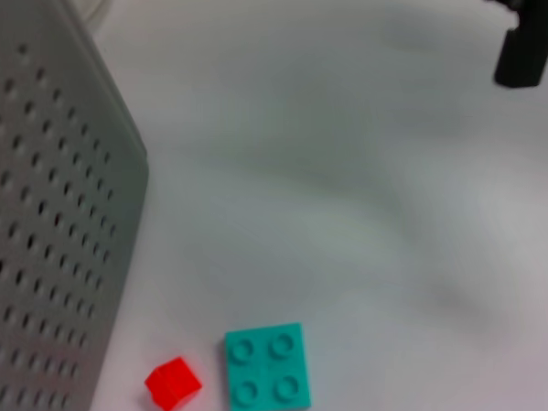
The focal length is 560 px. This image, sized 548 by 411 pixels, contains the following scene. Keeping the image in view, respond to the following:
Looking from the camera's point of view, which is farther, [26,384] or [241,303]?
[241,303]

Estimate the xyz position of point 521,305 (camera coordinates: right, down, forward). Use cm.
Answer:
(10.2, 4.1, 23.5)

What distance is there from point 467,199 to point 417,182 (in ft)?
0.07

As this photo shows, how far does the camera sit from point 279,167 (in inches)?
10.37

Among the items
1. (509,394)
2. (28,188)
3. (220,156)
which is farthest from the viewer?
(220,156)

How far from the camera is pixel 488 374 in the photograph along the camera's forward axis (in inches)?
8.90

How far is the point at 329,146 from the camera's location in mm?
266

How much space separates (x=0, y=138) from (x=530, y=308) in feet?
0.68

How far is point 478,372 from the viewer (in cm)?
22.7

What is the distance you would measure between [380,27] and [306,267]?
0.432 feet

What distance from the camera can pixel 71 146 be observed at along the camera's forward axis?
0.17 m

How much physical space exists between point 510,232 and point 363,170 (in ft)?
0.22

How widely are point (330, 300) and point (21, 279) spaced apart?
129mm

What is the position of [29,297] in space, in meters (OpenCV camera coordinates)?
(-0.069, 0.026, 0.158)

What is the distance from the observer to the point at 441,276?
9.48 inches

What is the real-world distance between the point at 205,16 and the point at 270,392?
0.19 metres

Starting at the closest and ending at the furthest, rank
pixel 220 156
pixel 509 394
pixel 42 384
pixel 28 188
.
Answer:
pixel 28 188
pixel 42 384
pixel 509 394
pixel 220 156

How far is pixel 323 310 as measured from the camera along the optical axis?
0.782 feet

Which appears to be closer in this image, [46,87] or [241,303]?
[46,87]

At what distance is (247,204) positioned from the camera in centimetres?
25.7

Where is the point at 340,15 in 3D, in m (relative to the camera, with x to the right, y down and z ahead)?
(0.035, -0.099, 0.292)

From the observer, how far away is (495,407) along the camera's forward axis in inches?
8.74

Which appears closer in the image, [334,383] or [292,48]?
[334,383]
